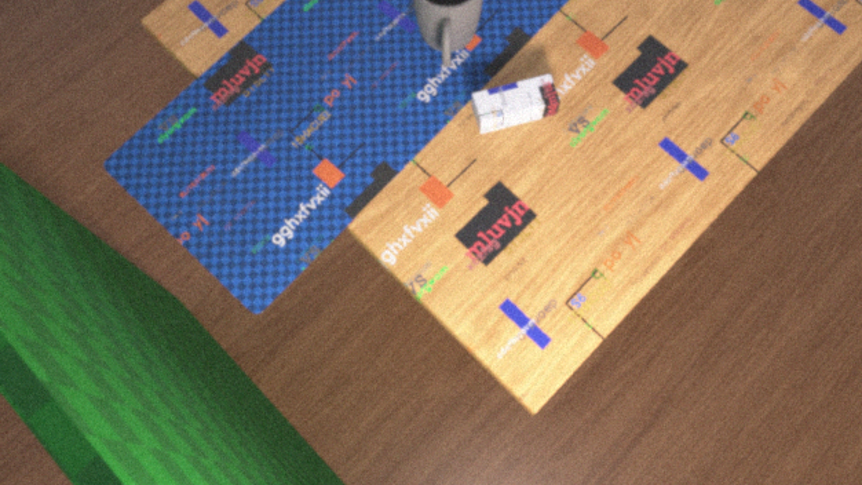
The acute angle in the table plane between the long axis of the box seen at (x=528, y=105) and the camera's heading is 79°.
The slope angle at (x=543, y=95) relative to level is 0°.
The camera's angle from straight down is 16°.
